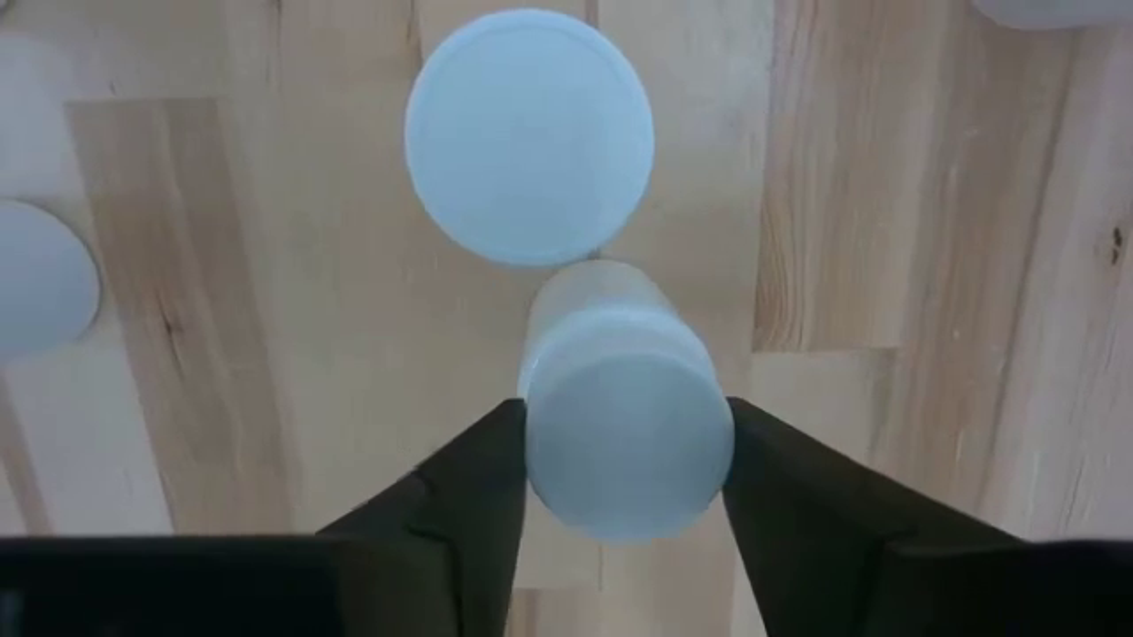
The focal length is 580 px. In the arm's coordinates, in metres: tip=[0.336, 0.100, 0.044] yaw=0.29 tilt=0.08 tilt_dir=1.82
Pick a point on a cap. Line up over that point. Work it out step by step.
Cap: pixel (551, 450)
Spot straight below the gripper: (621, 422)
Gap right in the picture ~ -0.013 m
Gap up in the picture ~ 0.002 m
Picture right, in the arm's axes = (cos(yaw), sin(yaw)) = (cos(0.29), sin(0.29)) = (0.958, 0.286)
Picture up, in the arm's axes = (-sin(yaw), cos(yaw)) = (-0.286, 0.958)
Move = gap right * picture right + gap up * picture up = -0.013 * (0.958, 0.286) + 0.002 * (-0.286, 0.958) = (-0.013, -0.002) m
Target = tip + move = (0.336, 0.100) + (-0.013, -0.002) = (0.323, 0.098) m
Length of the move = sqrt((-0.013)**2 + (-0.002)**2) = 0.013 m
Lined up before the move (within 0.02 m)? 0.013 < 0.02, so yes
